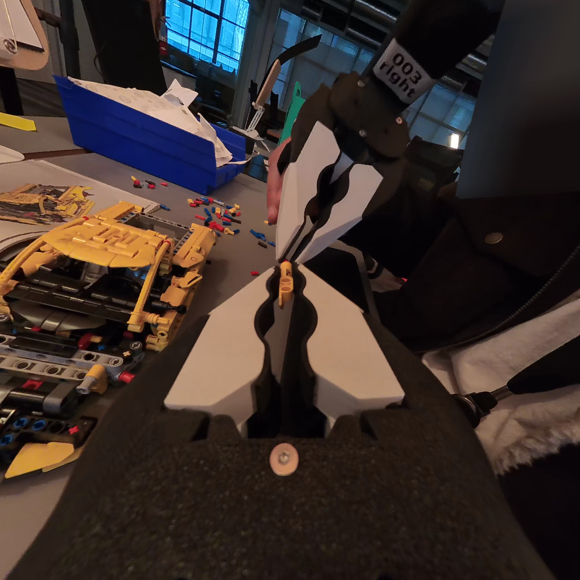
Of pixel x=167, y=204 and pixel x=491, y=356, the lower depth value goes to pixel x=491, y=356.
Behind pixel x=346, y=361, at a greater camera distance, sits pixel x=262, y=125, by 2792 mm.
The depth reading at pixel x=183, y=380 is 70 mm.
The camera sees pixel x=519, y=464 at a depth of 181 mm.
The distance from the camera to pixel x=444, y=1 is 124 mm.
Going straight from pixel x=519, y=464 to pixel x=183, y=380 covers 253 mm.
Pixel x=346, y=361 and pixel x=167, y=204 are 436 mm apart.
